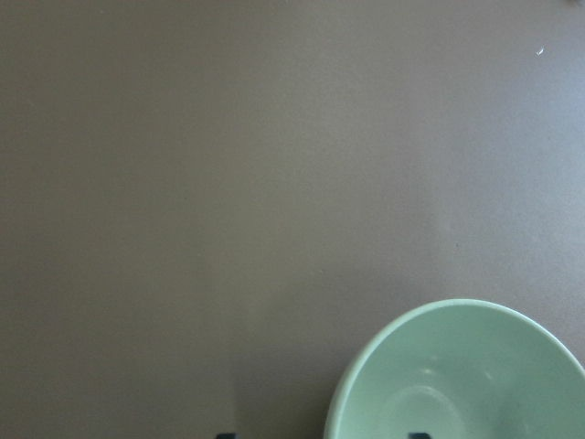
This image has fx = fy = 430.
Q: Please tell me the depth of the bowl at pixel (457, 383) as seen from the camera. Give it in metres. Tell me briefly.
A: About 0.214m.
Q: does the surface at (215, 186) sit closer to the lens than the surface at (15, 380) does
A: No.
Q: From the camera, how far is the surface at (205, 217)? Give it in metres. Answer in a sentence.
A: I'd estimate 0.234m.
